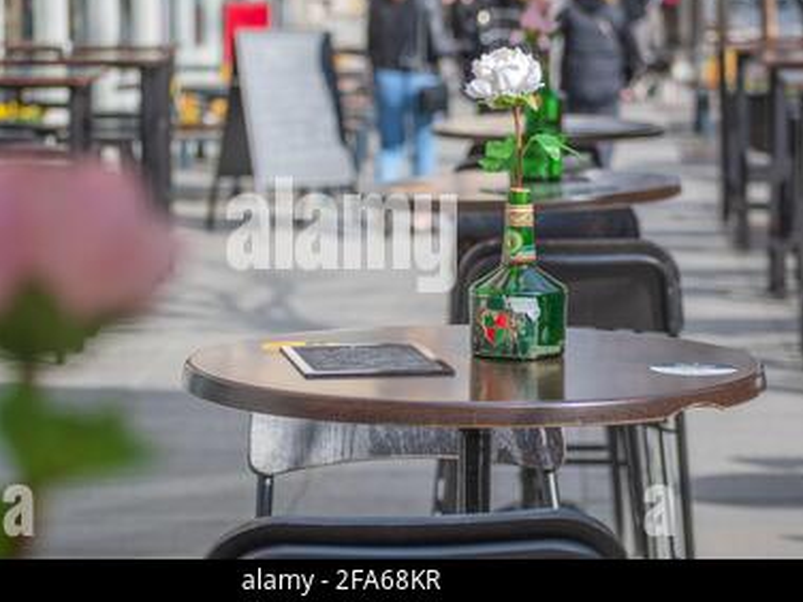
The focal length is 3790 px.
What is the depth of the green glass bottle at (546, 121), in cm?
1146.5
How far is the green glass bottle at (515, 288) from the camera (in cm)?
591.5
